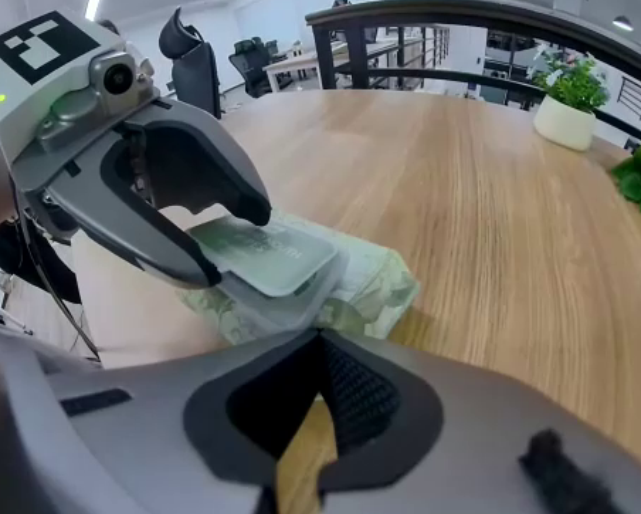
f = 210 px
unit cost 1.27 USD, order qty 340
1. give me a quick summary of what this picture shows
Two grey gripper jaws work at a wood-topped table in an office, one at the plastic lid of a pale green patterned pack, with potted greenery at the right.
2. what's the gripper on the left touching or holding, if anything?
The clear plastic lid on a soft pack
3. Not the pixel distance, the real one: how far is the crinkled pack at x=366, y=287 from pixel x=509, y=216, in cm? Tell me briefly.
Somewhere around 20.4cm.
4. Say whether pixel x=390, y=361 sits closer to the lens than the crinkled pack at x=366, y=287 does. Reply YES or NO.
YES
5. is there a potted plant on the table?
Yes, there is.
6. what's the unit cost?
1.27 USD
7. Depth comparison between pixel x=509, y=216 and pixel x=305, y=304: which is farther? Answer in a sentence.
My answer is pixel x=509, y=216.
